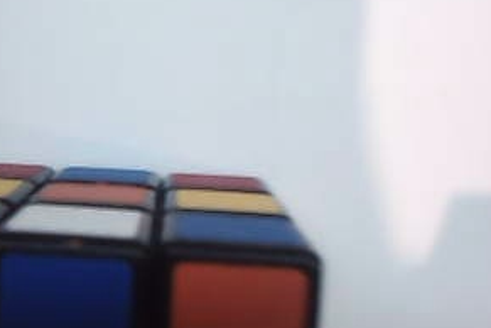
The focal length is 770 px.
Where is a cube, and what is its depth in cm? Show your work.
Position in the image: (240, 271)
Endpoints: (164, 305), (316, 311)
Size in pixels = √((316 - 164)² + (311 - 305)²) = 152 px
True size ≈ 1.7 cm
Distance from the camera = focal length × true size / size in pixels = 770 × 1.7 / 152 = 8.6 cm
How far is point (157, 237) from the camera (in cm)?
9.2
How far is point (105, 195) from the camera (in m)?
0.112
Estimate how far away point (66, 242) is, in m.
0.086
